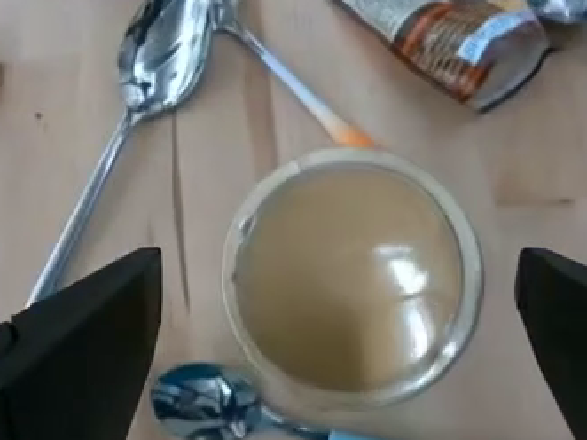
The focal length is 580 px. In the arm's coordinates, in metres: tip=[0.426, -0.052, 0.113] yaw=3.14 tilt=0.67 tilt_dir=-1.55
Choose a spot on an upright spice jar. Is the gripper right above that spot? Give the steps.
Upright spice jar: pixel (352, 268)
Going straight down, the gripper lands at: (338, 282)
Gap right in the picture ~ 0.003 m
Gap up in the picture ~ 0.003 m
Picture right, in the arm's axes = (cos(yaw), sin(yaw)) = (cos(3.14), sin(3.14)) = (-1.000, 0.002)
Picture up, in the arm's axes = (-sin(yaw), cos(yaw)) = (-0.002, -1.000)
Move = gap right * picture right + gap up * picture up = 0.003 * (-1.000, 0.002) + 0.003 * (-0.002, -1.000) = (-0.003, -0.003) m
Goal = tip + move = (0.426, -0.052) + (-0.003, -0.003) = (0.423, -0.055) m
Distance to move = sqrt((-0.003)**2 + (-0.003)**2) = 0.004 m
Lined up (within 0.02 m)? 0.004 < 0.02, so yes
